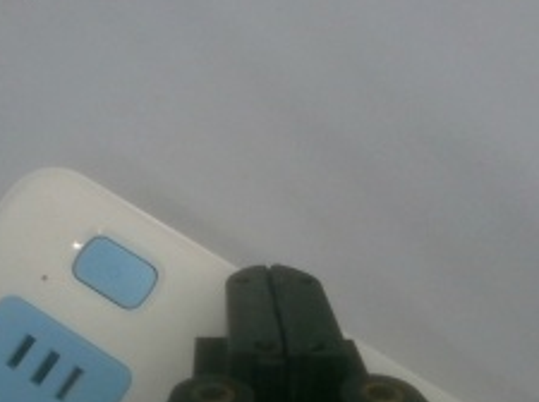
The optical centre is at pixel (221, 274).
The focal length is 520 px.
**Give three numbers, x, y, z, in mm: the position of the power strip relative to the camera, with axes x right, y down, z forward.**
[-39, 18, 109]

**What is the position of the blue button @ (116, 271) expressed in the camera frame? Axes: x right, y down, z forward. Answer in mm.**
[-23, -1, 115]

